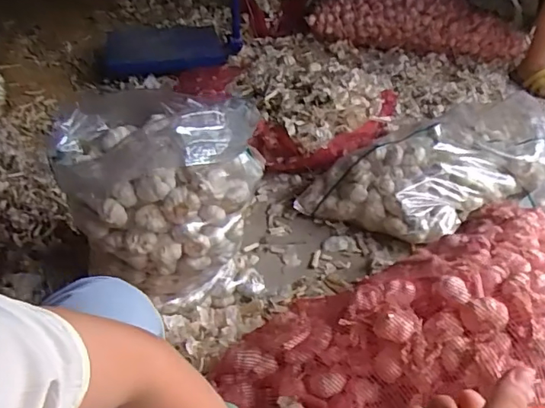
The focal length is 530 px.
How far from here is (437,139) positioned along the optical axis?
1.27m

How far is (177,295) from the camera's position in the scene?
35.88 inches

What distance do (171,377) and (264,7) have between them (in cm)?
178.1

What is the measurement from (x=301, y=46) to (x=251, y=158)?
124.5 cm

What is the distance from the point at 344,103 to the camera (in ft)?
4.44

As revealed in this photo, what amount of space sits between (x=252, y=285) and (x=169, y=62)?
96.8 cm

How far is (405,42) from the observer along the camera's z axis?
1923 mm

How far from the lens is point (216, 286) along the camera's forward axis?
1.00 m

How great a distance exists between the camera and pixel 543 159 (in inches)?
50.26

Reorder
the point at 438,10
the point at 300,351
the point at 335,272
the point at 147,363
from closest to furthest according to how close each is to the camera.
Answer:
the point at 147,363 < the point at 300,351 < the point at 335,272 < the point at 438,10

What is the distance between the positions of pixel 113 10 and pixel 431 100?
4.148 feet

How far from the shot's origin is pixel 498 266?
2.468 ft

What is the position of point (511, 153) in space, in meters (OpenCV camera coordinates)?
(0.577, -0.123, 1.273)

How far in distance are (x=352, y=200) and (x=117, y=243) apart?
560mm

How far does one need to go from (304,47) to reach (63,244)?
1.21 meters

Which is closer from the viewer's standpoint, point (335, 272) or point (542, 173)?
point (335, 272)

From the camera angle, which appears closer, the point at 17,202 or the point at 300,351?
the point at 300,351

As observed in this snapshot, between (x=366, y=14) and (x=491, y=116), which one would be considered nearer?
(x=491, y=116)

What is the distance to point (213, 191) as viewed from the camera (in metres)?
0.76

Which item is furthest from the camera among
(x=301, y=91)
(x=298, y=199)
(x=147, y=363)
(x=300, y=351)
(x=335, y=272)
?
(x=301, y=91)

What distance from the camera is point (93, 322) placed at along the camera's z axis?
1.290 ft

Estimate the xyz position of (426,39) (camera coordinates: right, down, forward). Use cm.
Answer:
(55.5, -59.2, 190.0)

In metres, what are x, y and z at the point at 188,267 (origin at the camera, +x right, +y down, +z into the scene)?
(-0.131, 0.100, 0.825)
